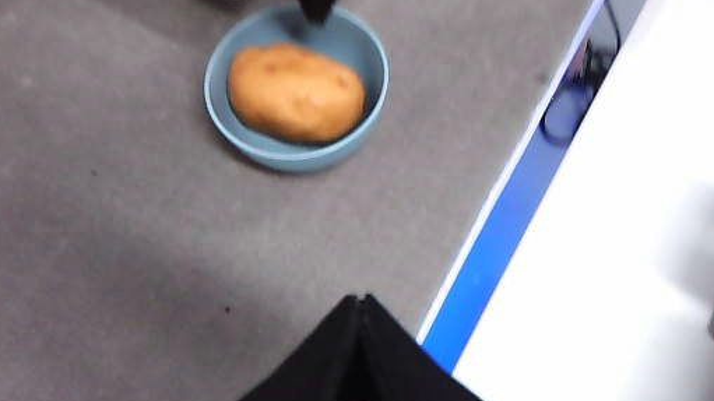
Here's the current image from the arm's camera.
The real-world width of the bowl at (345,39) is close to 11.8 centimeters.
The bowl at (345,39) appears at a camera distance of 43.8 centimeters.
